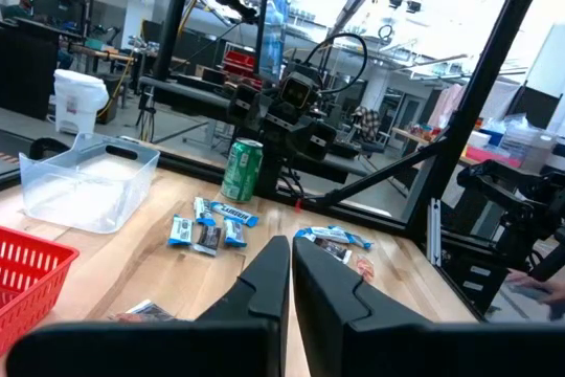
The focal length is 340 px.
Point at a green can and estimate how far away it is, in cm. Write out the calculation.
Pixel: (244, 161)
Edge pixels: (227, 166), (257, 174)
Span in the image = sqrt((257 - 227)^2 + (174 - 166)^2) = 31 px
Actual span ≈ 6.1 cm
Depth = focal length * actual span / span in the image = 340 * 6.1 / 31 = 66.9 cm
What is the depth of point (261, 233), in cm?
58.2
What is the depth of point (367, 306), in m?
0.063
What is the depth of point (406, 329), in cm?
4.0
